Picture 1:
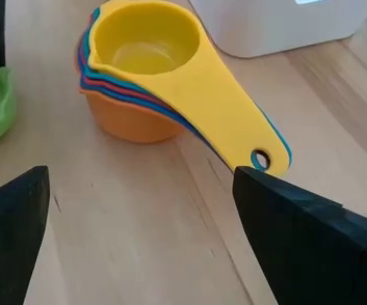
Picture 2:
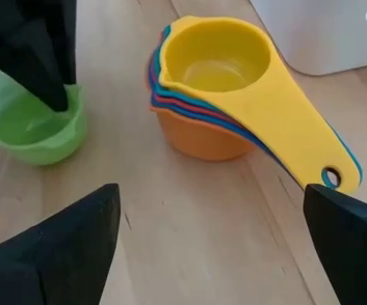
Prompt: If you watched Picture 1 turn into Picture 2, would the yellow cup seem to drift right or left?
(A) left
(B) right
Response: B

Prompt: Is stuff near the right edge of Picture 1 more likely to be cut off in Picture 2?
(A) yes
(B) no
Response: A

